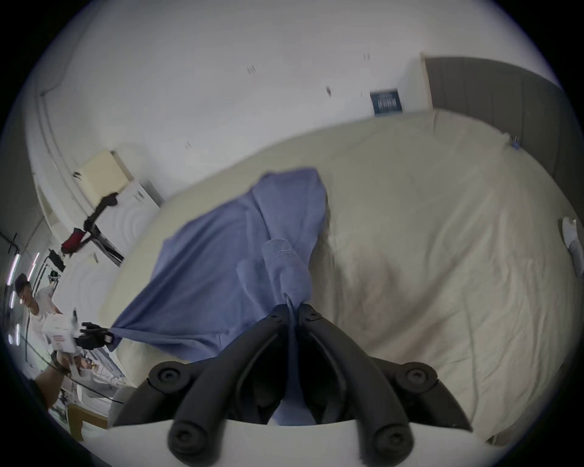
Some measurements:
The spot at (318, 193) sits 332 mm from the camera.
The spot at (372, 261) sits 219 mm from the camera.
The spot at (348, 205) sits 308 mm from the camera.
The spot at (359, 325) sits 172 mm from the camera.
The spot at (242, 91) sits 720 mm from the camera.
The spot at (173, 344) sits 204 mm from the camera.
